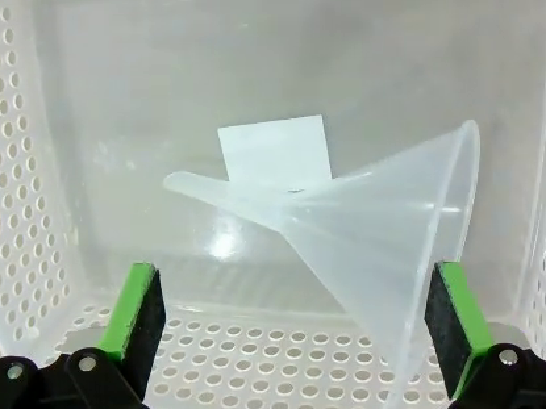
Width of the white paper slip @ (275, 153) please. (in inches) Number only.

1.3

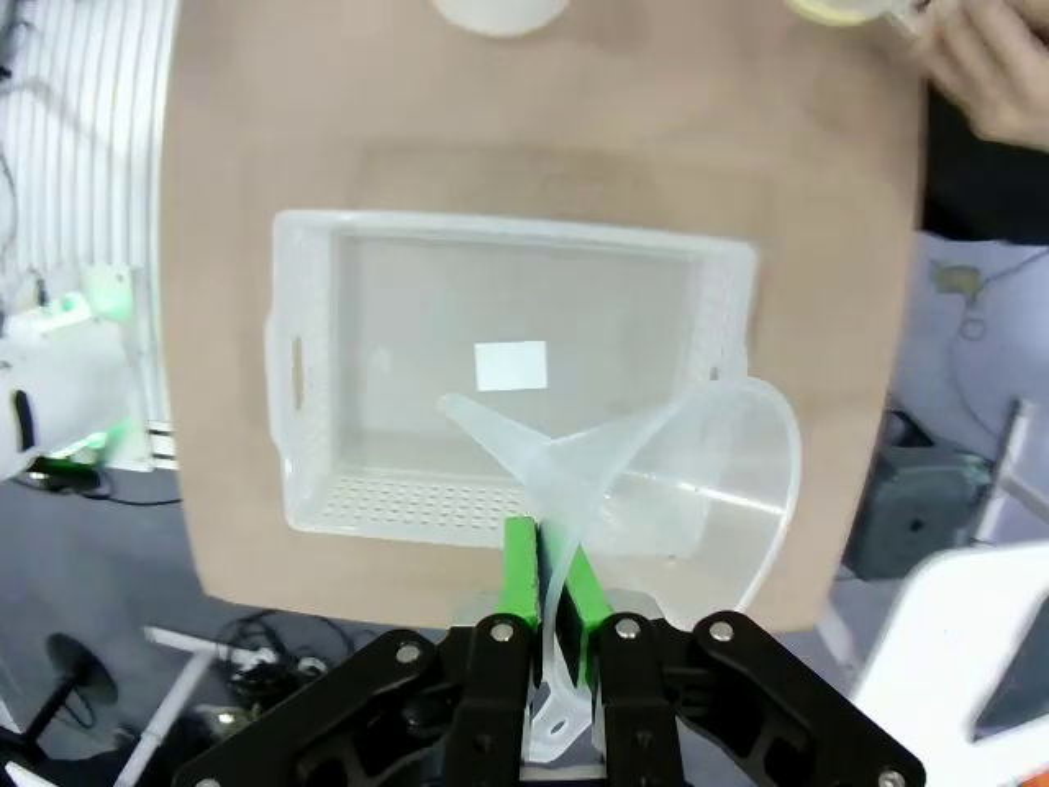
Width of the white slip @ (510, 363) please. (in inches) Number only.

1.4

